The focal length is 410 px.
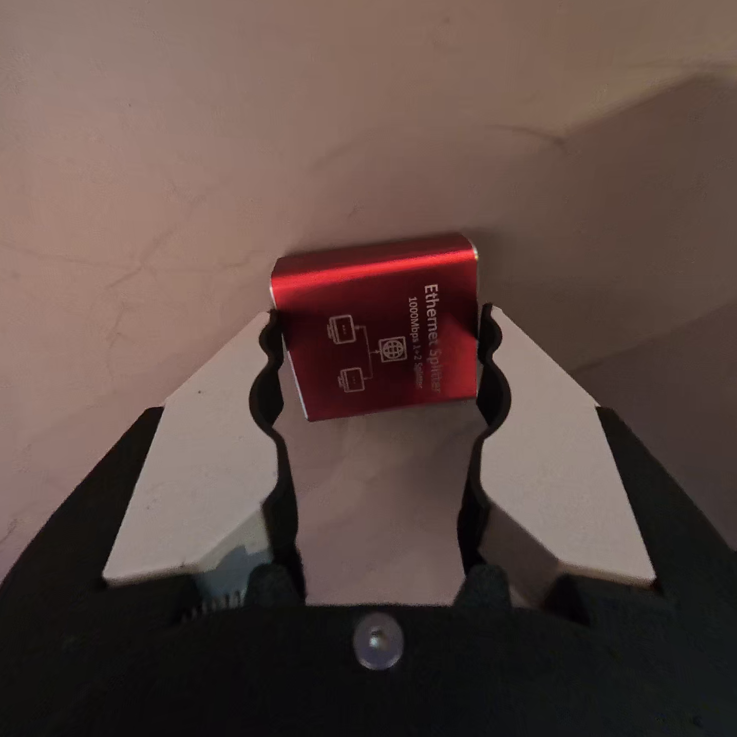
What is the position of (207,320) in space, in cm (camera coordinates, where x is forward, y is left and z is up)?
(15.5, 5.9, 1.8)

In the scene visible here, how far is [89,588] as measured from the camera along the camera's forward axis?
6.1cm

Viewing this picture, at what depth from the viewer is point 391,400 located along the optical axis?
5.84 inches

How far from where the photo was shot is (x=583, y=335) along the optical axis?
0.542 feet

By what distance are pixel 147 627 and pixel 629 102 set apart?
17.2 centimetres

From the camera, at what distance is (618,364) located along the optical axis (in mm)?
174

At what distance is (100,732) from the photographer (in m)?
0.045

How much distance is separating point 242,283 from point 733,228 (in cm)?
17.8

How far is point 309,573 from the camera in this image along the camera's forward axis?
9.47 inches

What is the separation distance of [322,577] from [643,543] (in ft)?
0.699

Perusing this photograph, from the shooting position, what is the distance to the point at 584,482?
2.86 inches

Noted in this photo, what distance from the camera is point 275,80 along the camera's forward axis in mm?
116

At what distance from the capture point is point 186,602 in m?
0.061

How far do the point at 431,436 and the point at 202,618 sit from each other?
14.6 cm

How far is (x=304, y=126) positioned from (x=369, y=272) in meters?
0.048

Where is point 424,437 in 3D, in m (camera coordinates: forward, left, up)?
(0.191, -0.026, -0.031)

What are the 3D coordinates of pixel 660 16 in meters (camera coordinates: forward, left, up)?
(0.110, -0.083, 0.100)

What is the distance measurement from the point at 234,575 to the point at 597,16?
0.163 meters
